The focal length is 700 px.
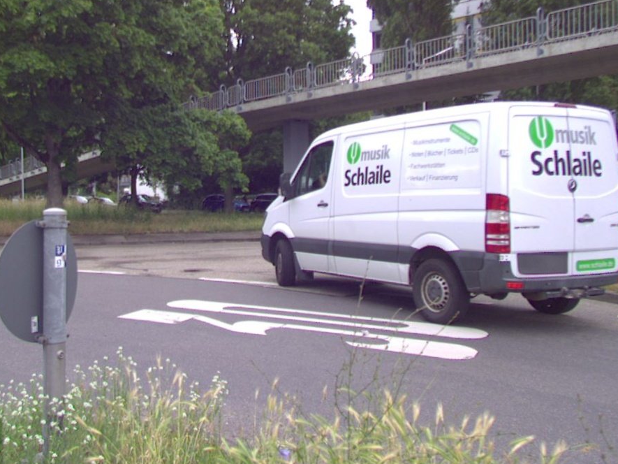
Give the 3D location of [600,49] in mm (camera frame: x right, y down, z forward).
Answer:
(8082, -5033, 21224)

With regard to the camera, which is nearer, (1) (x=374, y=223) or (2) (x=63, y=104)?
(1) (x=374, y=223)

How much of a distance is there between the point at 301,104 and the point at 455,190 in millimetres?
21056

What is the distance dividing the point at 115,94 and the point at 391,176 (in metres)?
17.4

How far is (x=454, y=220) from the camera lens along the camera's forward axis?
25.4 ft

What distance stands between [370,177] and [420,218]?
3.26ft

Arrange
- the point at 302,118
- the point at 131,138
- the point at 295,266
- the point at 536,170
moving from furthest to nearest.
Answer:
1. the point at 302,118
2. the point at 131,138
3. the point at 295,266
4. the point at 536,170

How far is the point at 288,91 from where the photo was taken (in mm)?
34584

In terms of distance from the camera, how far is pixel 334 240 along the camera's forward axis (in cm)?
941

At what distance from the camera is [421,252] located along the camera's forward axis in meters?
8.18

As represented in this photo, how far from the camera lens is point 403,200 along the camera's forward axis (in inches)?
329

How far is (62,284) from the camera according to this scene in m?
10.7

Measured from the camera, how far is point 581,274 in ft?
24.0

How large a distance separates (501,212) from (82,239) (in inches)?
717

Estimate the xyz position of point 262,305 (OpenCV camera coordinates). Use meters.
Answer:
(-0.61, 0.91, 9.00)

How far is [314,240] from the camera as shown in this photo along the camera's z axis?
9.80 m

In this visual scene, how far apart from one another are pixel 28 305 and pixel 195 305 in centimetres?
220

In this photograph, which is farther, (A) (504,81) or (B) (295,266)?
(A) (504,81)

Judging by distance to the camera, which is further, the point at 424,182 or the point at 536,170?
the point at 424,182

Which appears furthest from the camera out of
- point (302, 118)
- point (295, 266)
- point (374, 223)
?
point (302, 118)

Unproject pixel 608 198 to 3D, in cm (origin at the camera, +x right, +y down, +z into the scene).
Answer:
(289, -34, 749)

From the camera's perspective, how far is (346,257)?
30.2 feet

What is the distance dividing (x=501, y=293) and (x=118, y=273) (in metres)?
7.23
